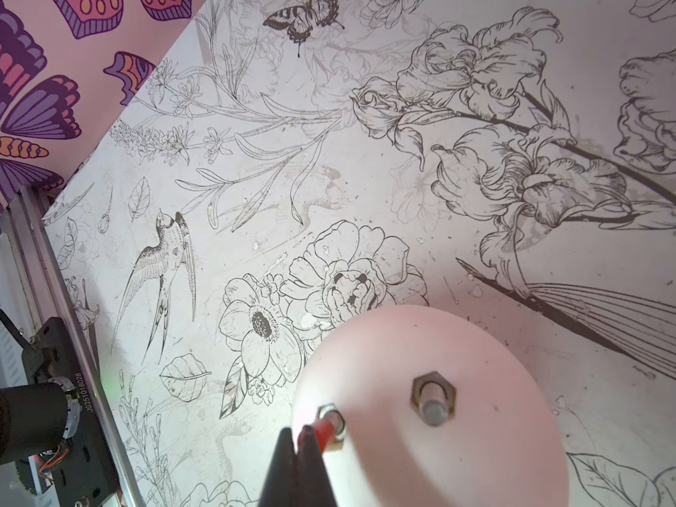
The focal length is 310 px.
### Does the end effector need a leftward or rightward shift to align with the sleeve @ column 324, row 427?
Right

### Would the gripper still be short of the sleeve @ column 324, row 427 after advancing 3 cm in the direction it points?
No

